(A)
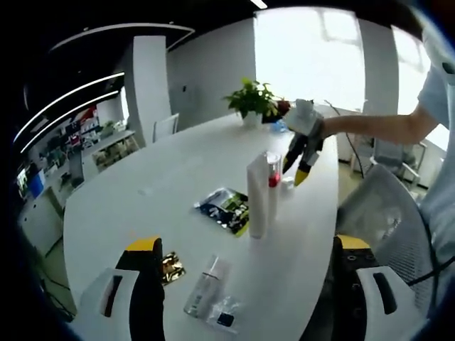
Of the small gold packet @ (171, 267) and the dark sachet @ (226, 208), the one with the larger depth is the dark sachet.
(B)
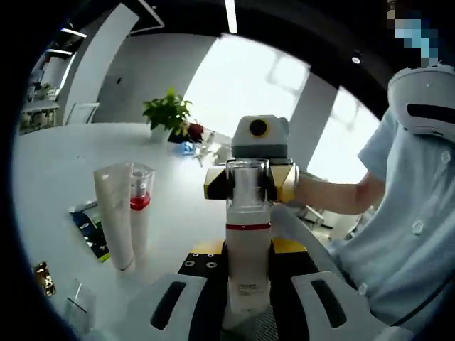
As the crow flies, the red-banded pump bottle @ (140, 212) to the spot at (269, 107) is 2402mm.
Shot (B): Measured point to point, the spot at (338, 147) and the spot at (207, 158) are 2508mm apart.
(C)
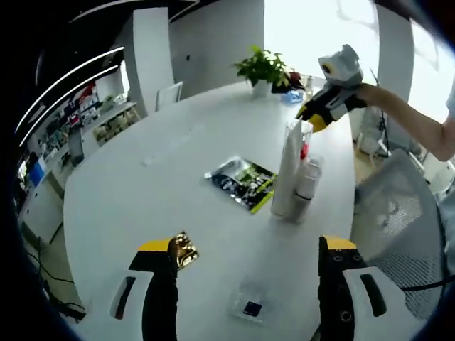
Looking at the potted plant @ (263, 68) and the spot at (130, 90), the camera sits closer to the potted plant @ (263, 68).
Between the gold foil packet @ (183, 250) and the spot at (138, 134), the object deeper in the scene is the spot at (138, 134).
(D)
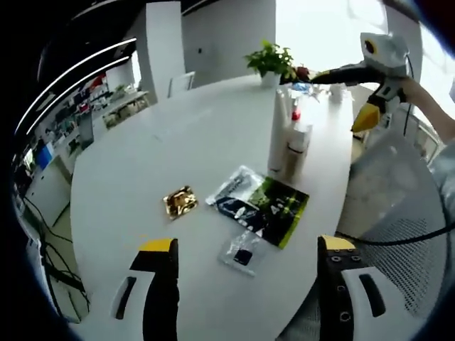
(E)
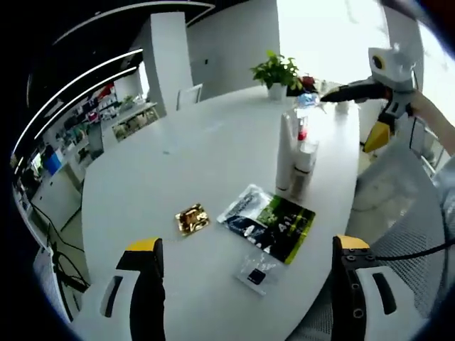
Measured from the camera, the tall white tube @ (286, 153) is 228mm away.
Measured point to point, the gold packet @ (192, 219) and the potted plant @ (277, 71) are 1019mm apart.
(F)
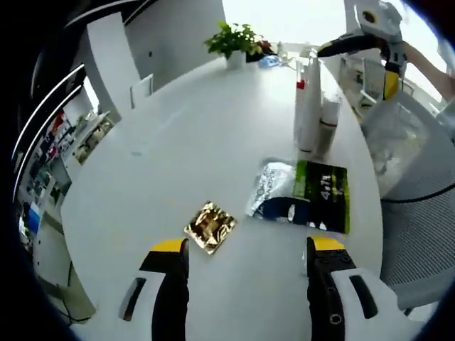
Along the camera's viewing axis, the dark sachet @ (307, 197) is 207mm out.
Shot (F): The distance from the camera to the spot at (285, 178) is 235mm.
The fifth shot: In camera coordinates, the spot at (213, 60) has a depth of 2237mm.
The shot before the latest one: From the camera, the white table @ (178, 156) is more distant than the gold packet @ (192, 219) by 193mm.
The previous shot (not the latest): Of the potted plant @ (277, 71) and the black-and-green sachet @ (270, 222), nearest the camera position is the black-and-green sachet.
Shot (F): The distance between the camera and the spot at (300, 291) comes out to 132mm.
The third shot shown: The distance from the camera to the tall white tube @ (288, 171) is 172mm.
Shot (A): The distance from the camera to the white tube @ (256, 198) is 206mm.
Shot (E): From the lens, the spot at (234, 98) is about 1086mm away.
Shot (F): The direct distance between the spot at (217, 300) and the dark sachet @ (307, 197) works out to 192mm.
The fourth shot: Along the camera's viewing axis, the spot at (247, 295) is 154mm out.
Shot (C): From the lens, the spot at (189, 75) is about 2339mm away.
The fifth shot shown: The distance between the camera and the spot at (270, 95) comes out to 944mm.
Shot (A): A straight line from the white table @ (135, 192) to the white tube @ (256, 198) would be 490mm long.
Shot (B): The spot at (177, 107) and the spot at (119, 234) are 947mm apart.
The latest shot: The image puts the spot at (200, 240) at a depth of 194mm.
